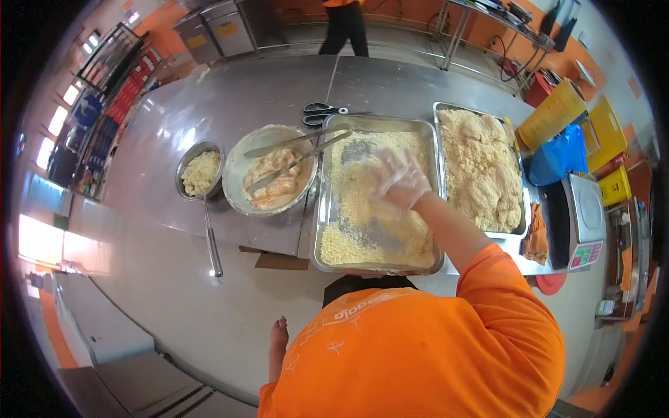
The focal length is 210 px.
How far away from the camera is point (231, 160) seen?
1.543ft

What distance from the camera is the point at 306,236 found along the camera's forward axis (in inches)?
19.34

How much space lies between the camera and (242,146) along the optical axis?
19.13 inches

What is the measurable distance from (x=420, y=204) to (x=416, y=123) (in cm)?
25.7

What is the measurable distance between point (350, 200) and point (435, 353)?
0.37 meters

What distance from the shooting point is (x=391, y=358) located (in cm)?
17.1

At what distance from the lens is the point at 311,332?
24.1 centimetres

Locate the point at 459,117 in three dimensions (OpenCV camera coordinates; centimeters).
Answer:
(32.6, -25.8, 47.3)

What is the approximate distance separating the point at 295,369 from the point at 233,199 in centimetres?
38.2

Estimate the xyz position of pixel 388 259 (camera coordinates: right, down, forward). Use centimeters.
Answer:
(10.7, 10.4, 45.6)

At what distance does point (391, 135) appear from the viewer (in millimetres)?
531

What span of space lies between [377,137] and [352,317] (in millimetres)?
444

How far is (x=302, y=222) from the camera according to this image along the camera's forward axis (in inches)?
19.31

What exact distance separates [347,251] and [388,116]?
1.181ft

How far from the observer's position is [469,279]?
276 mm

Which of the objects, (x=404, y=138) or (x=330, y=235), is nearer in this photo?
(x=330, y=235)

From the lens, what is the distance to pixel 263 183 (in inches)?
18.45

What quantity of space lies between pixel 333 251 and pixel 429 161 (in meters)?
0.32

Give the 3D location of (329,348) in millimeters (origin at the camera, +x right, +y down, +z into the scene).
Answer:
(-11, 158, 211)
